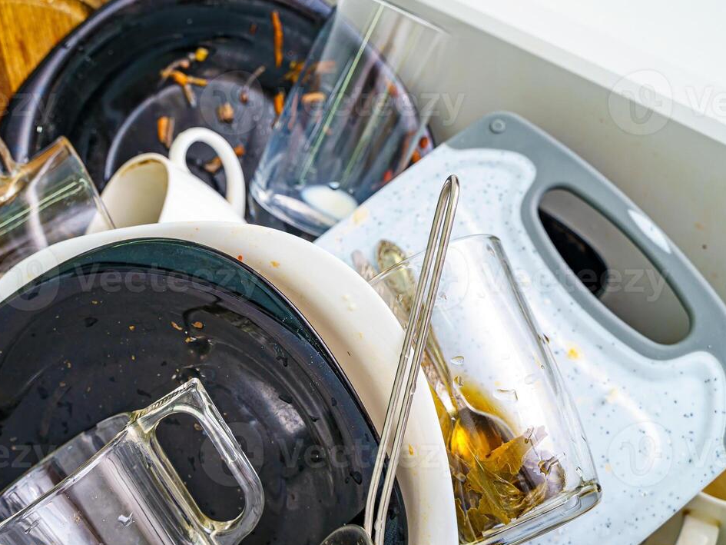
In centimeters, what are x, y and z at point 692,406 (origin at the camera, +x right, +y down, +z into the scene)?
(21, 9, 56)

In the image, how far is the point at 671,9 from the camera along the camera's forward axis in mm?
798

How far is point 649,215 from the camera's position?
0.66 metres

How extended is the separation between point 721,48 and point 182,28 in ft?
1.52

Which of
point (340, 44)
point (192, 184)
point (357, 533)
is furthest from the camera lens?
point (340, 44)

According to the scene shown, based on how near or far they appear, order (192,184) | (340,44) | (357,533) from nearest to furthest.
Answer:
(357,533), (192,184), (340,44)

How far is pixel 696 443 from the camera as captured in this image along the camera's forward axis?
551 millimetres

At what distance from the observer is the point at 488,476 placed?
1.44 feet

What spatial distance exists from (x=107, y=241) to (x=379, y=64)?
0.99 feet

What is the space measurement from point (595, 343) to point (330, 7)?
0.34 m

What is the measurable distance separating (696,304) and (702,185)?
96 mm

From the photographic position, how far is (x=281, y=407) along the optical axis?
1.40 ft

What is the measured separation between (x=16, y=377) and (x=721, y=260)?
496 millimetres

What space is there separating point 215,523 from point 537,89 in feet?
1.39

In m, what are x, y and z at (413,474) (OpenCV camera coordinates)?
(0.03, 0.10, 0.43)

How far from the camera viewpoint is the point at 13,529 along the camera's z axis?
36cm

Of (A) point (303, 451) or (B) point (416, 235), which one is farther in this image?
(B) point (416, 235)

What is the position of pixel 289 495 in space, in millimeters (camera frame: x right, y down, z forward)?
(-40, 121, 446)

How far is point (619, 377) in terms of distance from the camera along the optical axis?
22.2 inches

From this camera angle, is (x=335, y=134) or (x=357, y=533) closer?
(x=357, y=533)

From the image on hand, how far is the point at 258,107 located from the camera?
0.71m

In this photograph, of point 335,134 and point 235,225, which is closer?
point 235,225

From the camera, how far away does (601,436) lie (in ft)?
1.81
